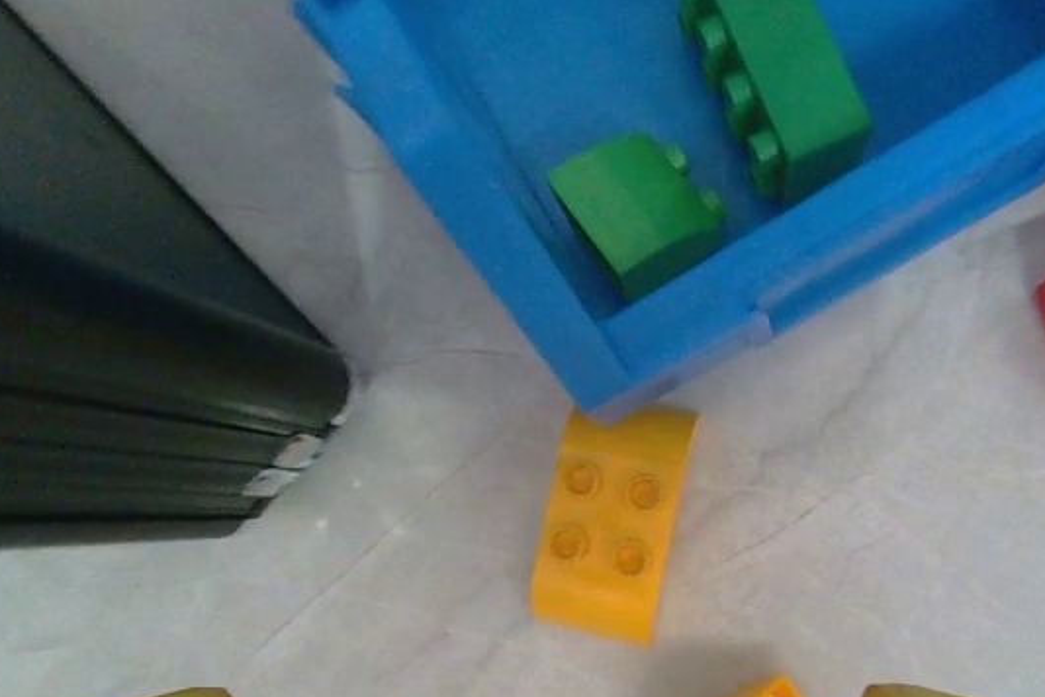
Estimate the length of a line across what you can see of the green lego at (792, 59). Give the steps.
Physical span ≈ 2.6 cm
Opposite edges: (722, 91), (832, 41)
Span in pixels = √((832 − 722)² + (91 − 41)²) = 121 px
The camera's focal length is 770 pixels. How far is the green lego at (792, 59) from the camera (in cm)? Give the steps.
Distance = focal length × physical span ÷ span in pixels = 770 × 2.6 ÷ 121 = 16.5 cm
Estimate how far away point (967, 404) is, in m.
0.190
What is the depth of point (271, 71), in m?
0.250
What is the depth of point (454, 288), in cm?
22.6
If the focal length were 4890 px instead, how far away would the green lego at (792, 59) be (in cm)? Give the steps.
Distance = focal length × physical span ÷ span in pixels = 4890 × 2.6 ÷ 121 = 105.1 cm
